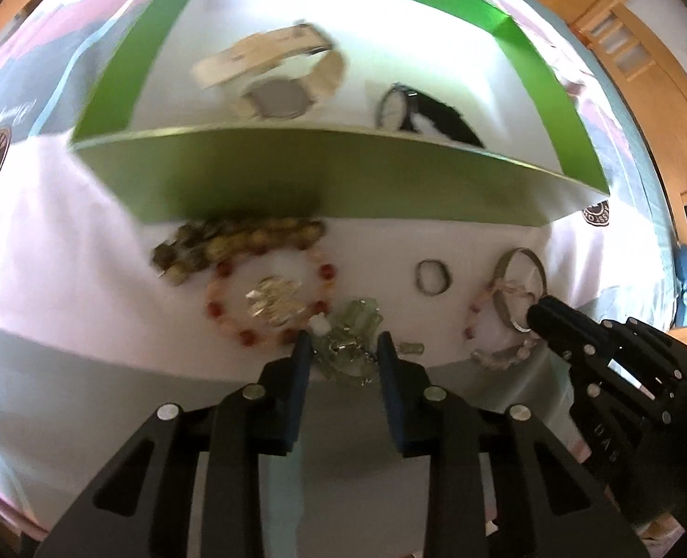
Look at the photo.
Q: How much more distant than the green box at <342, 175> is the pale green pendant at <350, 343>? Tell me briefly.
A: Approximately 1.2 in.
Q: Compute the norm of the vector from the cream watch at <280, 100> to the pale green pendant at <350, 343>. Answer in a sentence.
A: It comes to 5.0 in.
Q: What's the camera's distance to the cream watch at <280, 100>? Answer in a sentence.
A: It's roughly 4.9 in from the lens.
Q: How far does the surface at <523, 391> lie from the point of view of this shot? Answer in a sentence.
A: Its depth is about 6.3 in.
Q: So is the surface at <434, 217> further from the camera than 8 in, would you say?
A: No
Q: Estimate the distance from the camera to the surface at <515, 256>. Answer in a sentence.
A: I'd estimate 6.9 in.
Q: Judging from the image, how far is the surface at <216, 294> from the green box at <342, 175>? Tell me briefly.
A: Somewhere around 3.0 in.
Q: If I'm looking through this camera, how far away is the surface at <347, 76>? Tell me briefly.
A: Somewhere near 6.3 in.
